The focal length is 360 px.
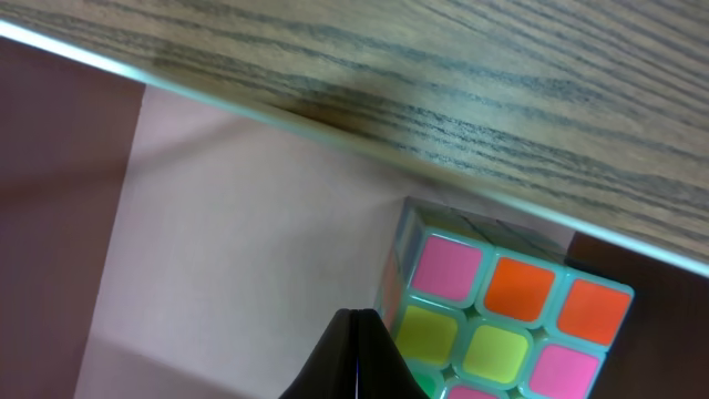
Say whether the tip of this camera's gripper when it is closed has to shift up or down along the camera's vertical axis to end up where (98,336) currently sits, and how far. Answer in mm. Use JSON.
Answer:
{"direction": "down", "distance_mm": 31}

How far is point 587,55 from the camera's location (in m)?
0.135

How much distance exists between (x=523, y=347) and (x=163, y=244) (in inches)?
5.76

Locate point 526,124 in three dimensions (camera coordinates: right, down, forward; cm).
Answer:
(6.9, -2.9, 14.1)

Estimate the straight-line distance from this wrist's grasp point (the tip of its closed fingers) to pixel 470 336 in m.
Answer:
0.032

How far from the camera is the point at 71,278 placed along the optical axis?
0.145 meters

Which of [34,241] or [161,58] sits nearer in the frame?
[34,241]

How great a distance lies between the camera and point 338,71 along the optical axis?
5.65 inches

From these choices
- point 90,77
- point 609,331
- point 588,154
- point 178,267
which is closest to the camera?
point 609,331

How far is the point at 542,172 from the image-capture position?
14.3cm

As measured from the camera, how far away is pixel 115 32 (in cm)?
14.8

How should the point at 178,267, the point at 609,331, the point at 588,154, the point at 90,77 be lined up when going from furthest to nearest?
the point at 178,267 → the point at 588,154 → the point at 90,77 → the point at 609,331

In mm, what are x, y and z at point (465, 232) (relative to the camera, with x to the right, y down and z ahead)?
(32, 10, 102)

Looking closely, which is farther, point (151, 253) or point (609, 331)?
point (151, 253)

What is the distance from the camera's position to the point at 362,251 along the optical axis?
6.03 inches

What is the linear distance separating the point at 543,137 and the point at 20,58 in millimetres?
170

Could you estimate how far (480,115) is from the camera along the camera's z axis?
0.142 metres

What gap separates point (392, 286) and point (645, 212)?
11.0 centimetres

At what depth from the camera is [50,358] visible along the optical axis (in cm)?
14.8

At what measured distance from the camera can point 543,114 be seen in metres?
0.140

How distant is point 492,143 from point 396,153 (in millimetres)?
38

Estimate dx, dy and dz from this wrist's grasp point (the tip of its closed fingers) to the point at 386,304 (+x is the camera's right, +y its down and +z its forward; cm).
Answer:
(1.2, 0.0, 2.3)

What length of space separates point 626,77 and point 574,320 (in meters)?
0.100

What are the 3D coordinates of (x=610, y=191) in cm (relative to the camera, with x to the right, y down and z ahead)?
(10.3, -0.3, 14.2)

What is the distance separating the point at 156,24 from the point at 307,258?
11.5 cm

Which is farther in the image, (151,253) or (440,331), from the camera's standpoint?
(151,253)

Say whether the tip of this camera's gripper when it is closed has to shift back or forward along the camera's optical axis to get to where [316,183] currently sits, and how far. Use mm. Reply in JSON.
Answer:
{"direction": "forward", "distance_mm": 56}
